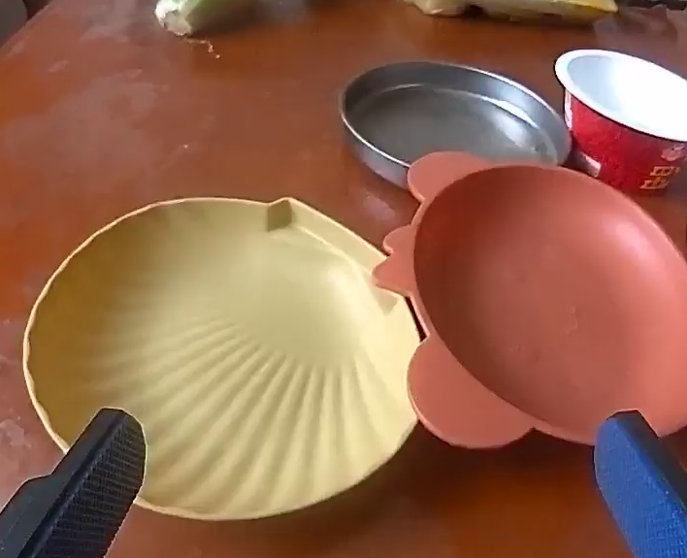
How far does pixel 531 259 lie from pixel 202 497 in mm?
179

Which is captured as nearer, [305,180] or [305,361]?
[305,361]

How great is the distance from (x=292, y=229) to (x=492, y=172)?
0.323 ft

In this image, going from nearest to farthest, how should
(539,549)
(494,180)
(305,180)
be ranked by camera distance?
(539,549), (494,180), (305,180)

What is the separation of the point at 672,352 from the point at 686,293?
0.103ft

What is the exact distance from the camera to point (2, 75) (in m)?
0.406

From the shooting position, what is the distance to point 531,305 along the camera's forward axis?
0.252m

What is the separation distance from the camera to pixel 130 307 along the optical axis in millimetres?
238

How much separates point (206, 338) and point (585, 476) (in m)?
0.155

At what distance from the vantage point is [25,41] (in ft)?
1.490

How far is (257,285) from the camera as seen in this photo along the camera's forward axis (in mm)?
254

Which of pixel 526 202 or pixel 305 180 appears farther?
pixel 305 180

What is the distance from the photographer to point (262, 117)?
36.1 cm

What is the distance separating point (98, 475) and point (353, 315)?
15.5 centimetres

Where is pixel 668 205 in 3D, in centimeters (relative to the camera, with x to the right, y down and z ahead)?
(19.4, -4.3, 32.0)

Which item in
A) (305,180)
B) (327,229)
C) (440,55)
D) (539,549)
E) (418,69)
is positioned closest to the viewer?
(539,549)

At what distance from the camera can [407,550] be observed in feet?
0.596

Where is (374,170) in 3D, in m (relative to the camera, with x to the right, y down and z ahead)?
(0.017, -0.060, 0.326)

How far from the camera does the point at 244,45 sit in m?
0.439

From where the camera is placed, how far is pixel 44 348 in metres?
0.202

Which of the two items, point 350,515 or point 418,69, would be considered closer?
point 350,515

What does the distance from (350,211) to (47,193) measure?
6.66 inches

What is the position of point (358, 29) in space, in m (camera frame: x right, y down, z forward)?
(0.011, -0.207, 0.468)
